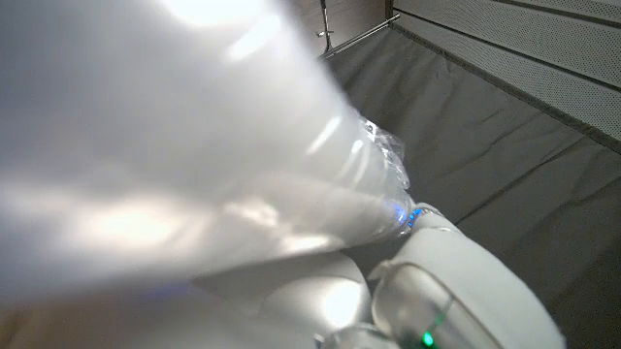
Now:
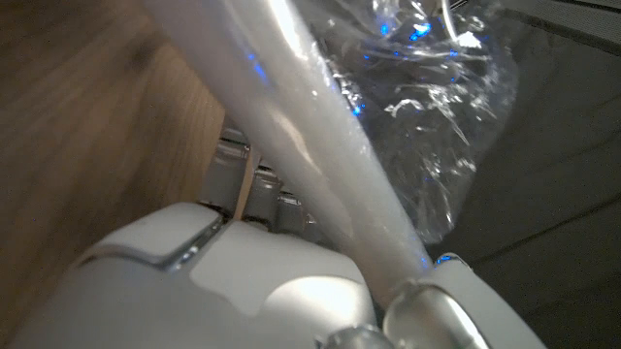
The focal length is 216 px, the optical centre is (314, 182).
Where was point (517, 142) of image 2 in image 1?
[428, 152]
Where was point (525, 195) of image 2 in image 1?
[434, 197]
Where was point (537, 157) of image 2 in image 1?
[442, 165]
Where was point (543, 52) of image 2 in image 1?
[444, 76]
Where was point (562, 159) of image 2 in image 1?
[458, 166]
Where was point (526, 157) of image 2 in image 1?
[434, 165]
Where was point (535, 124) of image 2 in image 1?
[440, 136]
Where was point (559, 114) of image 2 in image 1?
[456, 129]
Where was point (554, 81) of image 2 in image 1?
[452, 101]
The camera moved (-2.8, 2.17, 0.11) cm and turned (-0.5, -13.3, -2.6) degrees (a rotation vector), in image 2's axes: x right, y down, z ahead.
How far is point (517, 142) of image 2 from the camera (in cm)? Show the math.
In image 1: (428, 152)
Lens distortion: small
Without the rotation = (428, 152) rotated by (0.5, 13.3, 2.6) degrees = (504, 152)
Parallax in x = 504 - 517 = -13 px
Pixels from centre = 504 - 314 = 190 px
Depth = (focal length * move right - pixels from centre * move ahead) / parallax = (216 * (-2.8) - 190 * 0.11) / (-13) = (-604.8 - 20.9) / (-13) = -625.7 / (-13) = 48.1 cm
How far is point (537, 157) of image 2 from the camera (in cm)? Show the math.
In image 1: (442, 165)
Lens distortion: small
Without the rotation = (442, 165) rotated by (0.5, 13.3, 2.6) degrees = (523, 168)
Parallax in x = 523 - 537 = -14 px
Pixels from centre = 523 - 314 = 209 px
Depth = (focal length * move right - pixels from centre * move ahead) / parallax = (216 * (-2.8) - 209 * 0.11) / (-14) = (-604.8 - 22.99) / (-14) = -627.79 / (-14) = 44.8 cm
